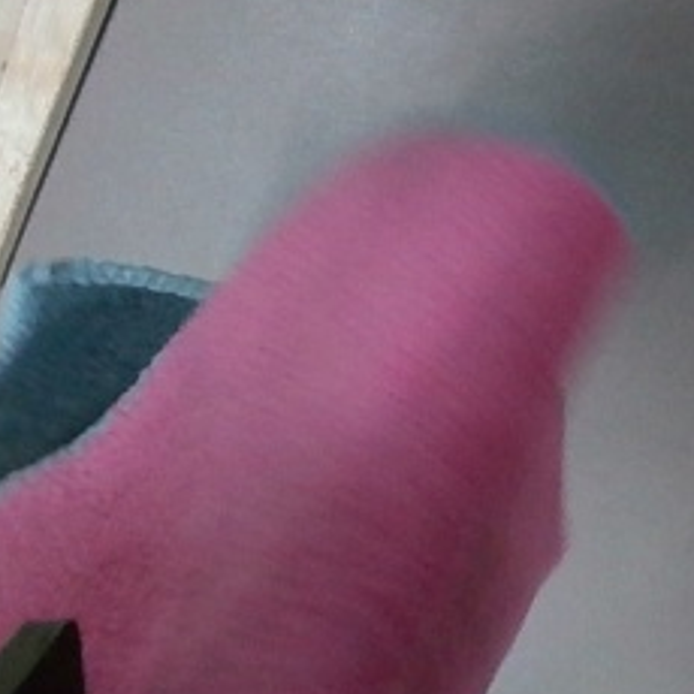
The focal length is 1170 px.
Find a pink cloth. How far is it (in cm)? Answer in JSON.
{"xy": [300, 547], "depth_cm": 16.6}
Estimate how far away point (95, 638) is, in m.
0.161
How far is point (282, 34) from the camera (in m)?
0.345
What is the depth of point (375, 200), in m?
0.214
